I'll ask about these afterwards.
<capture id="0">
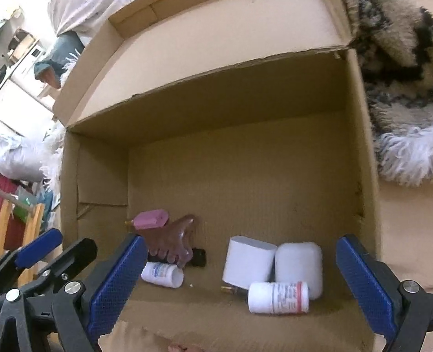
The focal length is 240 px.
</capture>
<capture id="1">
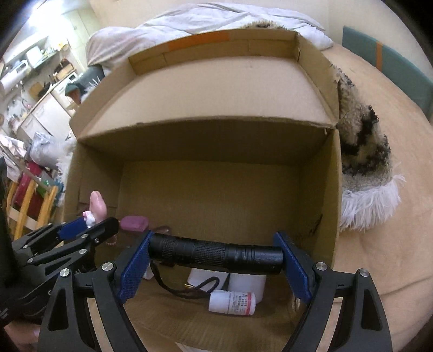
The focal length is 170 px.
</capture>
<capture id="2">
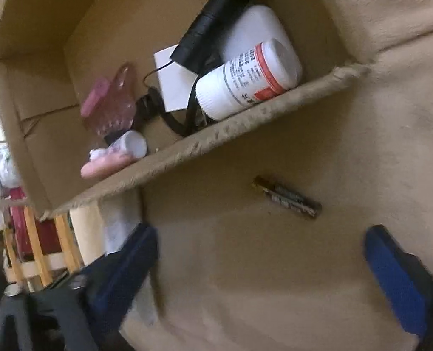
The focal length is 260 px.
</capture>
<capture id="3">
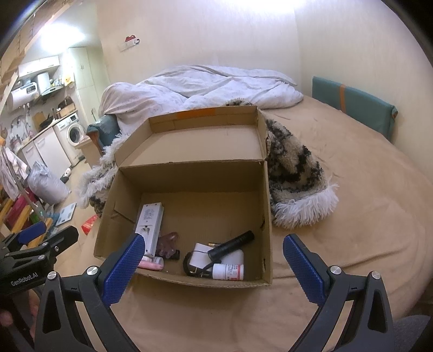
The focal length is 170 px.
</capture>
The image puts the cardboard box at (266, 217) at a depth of 21.9 cm.
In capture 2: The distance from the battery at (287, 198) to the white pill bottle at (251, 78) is 6.9 cm.
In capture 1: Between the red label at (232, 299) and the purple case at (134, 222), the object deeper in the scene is the purple case.
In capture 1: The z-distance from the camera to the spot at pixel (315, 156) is 13.2 cm.
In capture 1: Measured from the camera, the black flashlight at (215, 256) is 9.4 cm away.
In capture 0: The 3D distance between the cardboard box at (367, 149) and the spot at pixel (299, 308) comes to 12.9 cm.
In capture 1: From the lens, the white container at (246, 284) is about 16.3 cm away.
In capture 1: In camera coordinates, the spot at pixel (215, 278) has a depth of 16.7 cm.
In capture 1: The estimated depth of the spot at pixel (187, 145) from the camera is 16.5 cm.
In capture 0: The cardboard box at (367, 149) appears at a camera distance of 10.2 cm.
